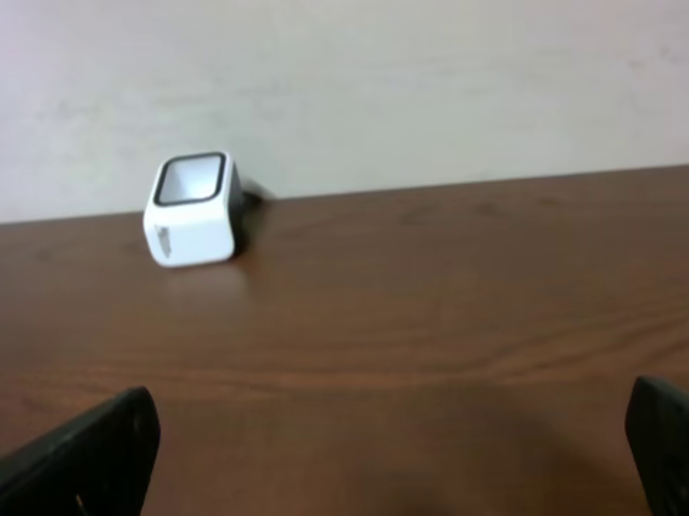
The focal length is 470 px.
farther from camera: the spot at pixel (434,208) or the spot at pixel (623,453)?
Answer:
the spot at pixel (434,208)
Estimate the camera's range to the spot at pixel (294,337). I need it in centimeters.
Answer:
37.6cm
What's the camera depth reading for the spot at pixel (345,392)? I need it in centimeters.
Answer:
31.7cm
Looking at this photo, is the spot at pixel (594,313) farther from the camera than the spot at pixel (361,220)? Answer yes or no.
Answer:
no
is the camera less than 23cm away from the spot at pixel (151,404)
Answer yes or no.
Answer:
yes
